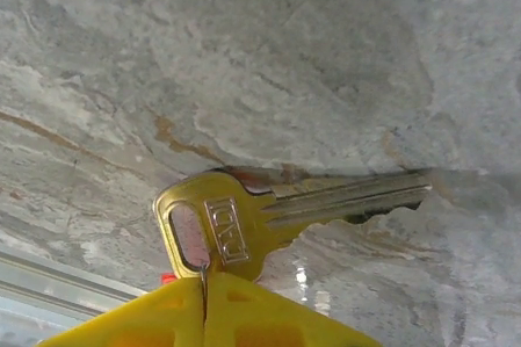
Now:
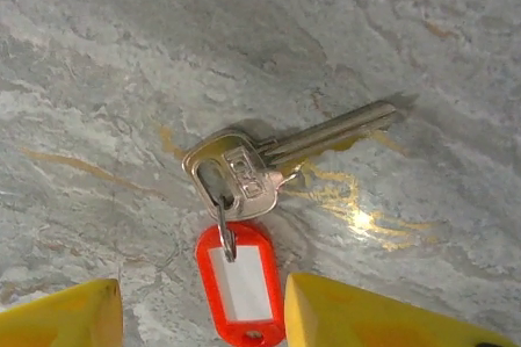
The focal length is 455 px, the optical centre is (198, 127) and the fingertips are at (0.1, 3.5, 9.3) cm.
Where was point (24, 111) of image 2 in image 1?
out of view
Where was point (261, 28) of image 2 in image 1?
[363, 46]
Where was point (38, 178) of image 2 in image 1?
out of view
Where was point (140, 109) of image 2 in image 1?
[136, 92]
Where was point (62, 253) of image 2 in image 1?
out of view
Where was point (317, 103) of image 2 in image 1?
[385, 142]
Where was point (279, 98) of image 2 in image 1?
[339, 125]
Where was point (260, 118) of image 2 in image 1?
[302, 139]
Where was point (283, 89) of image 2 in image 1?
[350, 119]
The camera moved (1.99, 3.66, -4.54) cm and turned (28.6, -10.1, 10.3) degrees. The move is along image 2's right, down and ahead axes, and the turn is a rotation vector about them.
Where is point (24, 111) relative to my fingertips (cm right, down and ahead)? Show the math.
Same point in image 1: out of view, so can't triangulate
Estimated depth ≈ 12.1 cm
Right of the camera = (x − centre x) × depth / focal length = (24 − 198) × 12.1 / 455 = -4.6 cm
Down from the camera = (y − centre y) × depth / focal length = (111 − 127) × 12.1 / 455 = -0.4 cm
From the fingertips = (right, down, depth) − fingertips = (-4.6, -0.4, 12.1) − (0.1, 3.5, 9.3) = (-4.7, -3.9, 2.8) cm
Between the fingers? no
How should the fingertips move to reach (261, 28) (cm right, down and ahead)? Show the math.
Same point in image 1: (363, 46)
Lens distortion: small
With the camera's turn undone = (363, 46) rotated by (-28.6, 10.1, -10.3) degrees = (469, 241)
Shift in y = 241 − 28 = 213 px
Pixels from centre = 241 − 127 = 114 px
Depth = (focal length × move down − pixels from centre × move ahead) / shift = (455 × 3.66 − 114 × (-4.54)) / 213 = (1665.3 − (-517.56)) / 213 = 2182.86 / 213 = 10.2 cm
Right of the camera = (x − centre x) × depth / focal length = (261 − 198) × 10.2 / 455 = 1.4 cm
Down from the camera = (y − centre y) × depth / focal length = (28 − 127) × 10.2 / 455 = -2.2 cm
From the fingertips = (right, down, depth) − fingertips = (1.4, -2.2, 10.2) − (0.1, 3.5, 9.3) = (1.3, -5.7, 0.9) cm
Between the fingers? no
